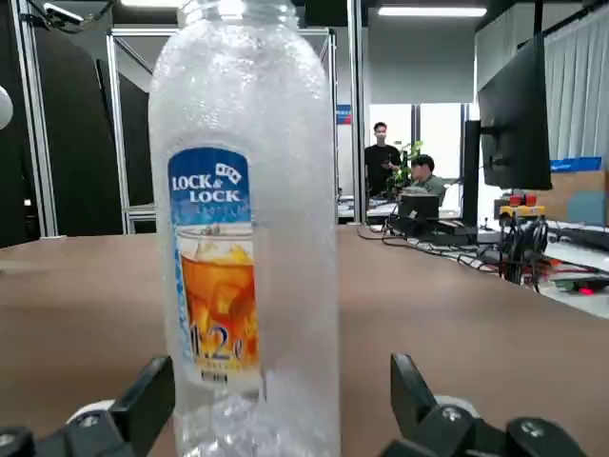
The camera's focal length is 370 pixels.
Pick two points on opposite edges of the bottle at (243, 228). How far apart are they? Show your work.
Actual span ~ 8.0 cm
Edge pixels: (158, 231), (334, 226)
Span in pixels = sqrt((334 - 158)**2 + (231 - 226)**2) = 176 px
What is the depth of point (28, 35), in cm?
123.2
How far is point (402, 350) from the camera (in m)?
0.352
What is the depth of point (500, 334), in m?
0.382
